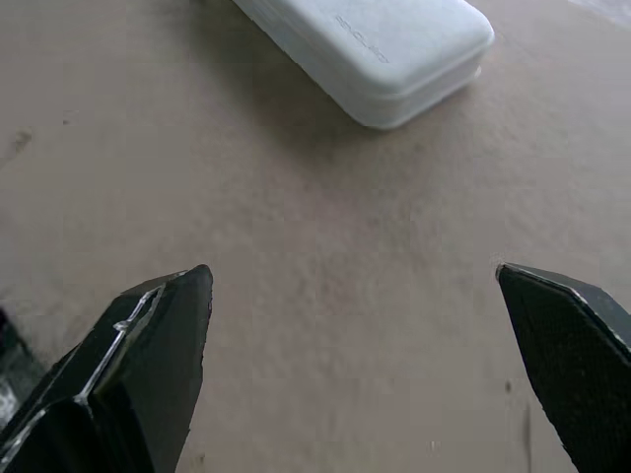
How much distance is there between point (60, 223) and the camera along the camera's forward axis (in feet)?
0.569

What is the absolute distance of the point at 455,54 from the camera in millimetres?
186

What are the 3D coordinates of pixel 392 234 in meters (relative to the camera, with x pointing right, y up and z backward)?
(0.037, 0.001, -0.171)

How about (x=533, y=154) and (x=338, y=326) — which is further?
(x=533, y=154)

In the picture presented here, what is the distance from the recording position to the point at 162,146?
193 millimetres

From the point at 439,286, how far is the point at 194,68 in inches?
6.88

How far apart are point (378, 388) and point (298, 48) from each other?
0.565ft

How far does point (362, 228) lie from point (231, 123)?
3.45 inches

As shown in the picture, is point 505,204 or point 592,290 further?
point 505,204

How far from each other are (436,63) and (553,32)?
10.4 cm

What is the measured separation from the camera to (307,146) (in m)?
0.192

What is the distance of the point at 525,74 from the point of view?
0.213 metres

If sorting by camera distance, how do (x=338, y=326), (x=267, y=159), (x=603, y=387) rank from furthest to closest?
(x=267, y=159)
(x=338, y=326)
(x=603, y=387)

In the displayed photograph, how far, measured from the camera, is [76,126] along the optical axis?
0.652ft

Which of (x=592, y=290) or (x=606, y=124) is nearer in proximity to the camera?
(x=592, y=290)

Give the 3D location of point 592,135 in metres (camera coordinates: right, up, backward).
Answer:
(0.144, 0.051, -0.194)

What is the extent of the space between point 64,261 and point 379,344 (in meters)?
0.136

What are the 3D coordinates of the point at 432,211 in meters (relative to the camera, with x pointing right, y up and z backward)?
(0.056, 0.011, -0.176)

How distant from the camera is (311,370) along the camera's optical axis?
0.475 feet

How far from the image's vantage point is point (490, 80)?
0.688 ft

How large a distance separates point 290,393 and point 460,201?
0.113 metres

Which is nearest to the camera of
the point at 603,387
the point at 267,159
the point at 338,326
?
the point at 603,387

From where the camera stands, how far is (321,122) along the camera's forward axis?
199 millimetres
